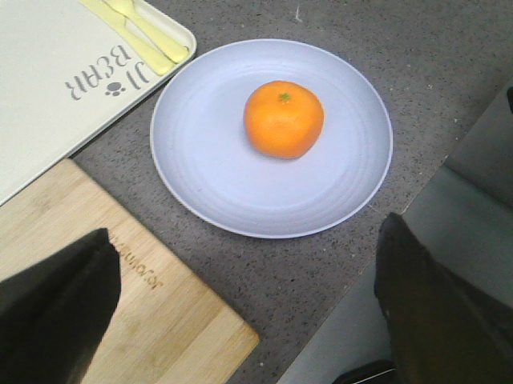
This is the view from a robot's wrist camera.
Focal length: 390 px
Moving the wooden cutting board @ (173, 334) over to the white tray @ (72, 76) requires a horizontal shift in the frame to the left.
Which way the white tray @ (72, 76) moves to reach the plate @ (248, 192), left or right in the image: right.
Along the image's vertical axis, the wooden cutting board @ (173, 334) is displaced from the white tray @ (72, 76) in this direction: down.
Left/right direction to push the wooden cutting board @ (173, 334) to the orange @ (284, 114): right.
The way the orange @ (284, 114) must go, vertically in the frame, to land at the plate @ (248, 192) is down.
